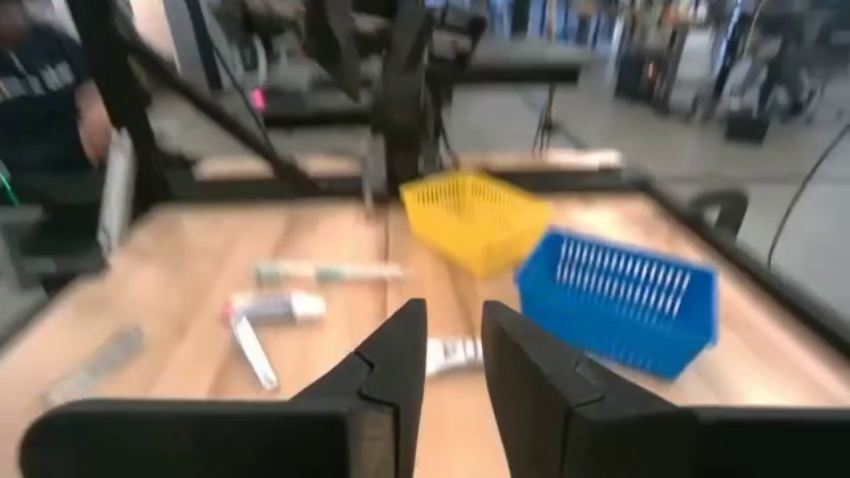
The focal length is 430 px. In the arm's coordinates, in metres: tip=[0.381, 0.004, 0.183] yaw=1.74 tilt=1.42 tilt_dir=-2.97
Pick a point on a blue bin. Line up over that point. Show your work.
Blue bin: pixel (618, 298)
Where the gripper would land: below the picture
Error right in the picture ≈ 0.182 m
Error up in the picture ≈ 0.256 m
Picture right, in the arm's axes = (cos(yaw), sin(yaw)) = (cos(1.74), sin(1.74)) = (-0.168, 0.986)
Picture up, in the arm's axes = (-sin(yaw), cos(yaw)) = (-0.986, -0.168)
Move = error right × picture right + error up × picture up = 0.182 × (-0.168, 0.986) + 0.256 × (-0.986, -0.168) = (-0.283, 0.136) m
Target = tip + move = (0.381, 0.004) + (-0.283, 0.136) = (0.098, 0.140) m
Distance to move = √((-0.283)² + 0.136²) = 0.314 m
Lined up before moving (within 0.02 m)? 0.314 ≥ 0.02, so no
